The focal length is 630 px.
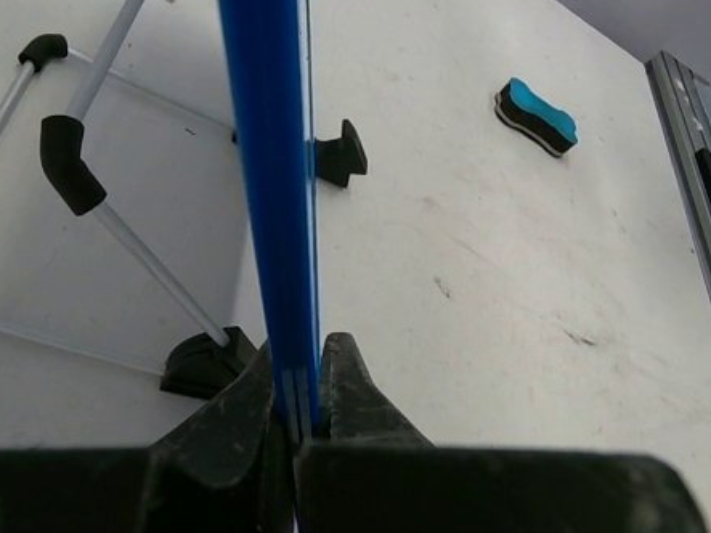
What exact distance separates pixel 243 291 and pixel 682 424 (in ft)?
1.035

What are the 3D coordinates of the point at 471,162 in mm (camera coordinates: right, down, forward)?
(82, -73, 451)

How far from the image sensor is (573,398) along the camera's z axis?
0.375 m

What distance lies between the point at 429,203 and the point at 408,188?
0.054 feet

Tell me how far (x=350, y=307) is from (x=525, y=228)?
18.1cm

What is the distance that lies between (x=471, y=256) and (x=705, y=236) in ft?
1.096

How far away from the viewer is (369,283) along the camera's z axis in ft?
1.099

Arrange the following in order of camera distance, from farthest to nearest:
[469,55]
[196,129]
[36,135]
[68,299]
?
[469,55], [196,129], [36,135], [68,299]

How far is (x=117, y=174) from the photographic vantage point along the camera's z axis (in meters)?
0.286

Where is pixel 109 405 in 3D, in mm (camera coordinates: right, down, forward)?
(-91, 51, 230)

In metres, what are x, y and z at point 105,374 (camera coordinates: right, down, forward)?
(-0.095, 0.041, 0.235)

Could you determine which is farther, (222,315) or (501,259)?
(501,259)

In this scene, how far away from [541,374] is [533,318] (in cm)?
4.0

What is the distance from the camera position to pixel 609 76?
2.267 ft

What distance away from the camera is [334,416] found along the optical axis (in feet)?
0.303

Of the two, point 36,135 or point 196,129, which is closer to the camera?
point 36,135

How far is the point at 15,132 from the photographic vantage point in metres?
0.268

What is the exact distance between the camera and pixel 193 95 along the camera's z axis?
0.339 meters

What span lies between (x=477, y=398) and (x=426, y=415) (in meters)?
0.039

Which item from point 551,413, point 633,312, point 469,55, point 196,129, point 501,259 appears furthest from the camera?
point 469,55

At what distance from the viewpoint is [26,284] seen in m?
0.236

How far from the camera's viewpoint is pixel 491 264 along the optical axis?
1.319 ft

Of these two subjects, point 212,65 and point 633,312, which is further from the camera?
point 633,312
